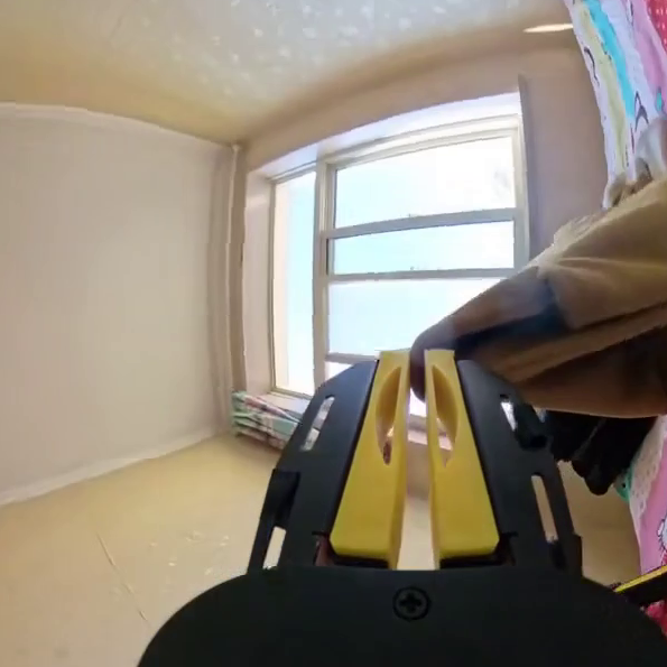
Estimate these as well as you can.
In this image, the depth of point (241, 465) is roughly 199.9 cm.
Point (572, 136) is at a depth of 88.8 cm.
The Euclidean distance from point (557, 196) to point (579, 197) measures 8.9 cm.
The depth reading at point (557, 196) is 97.9 cm.
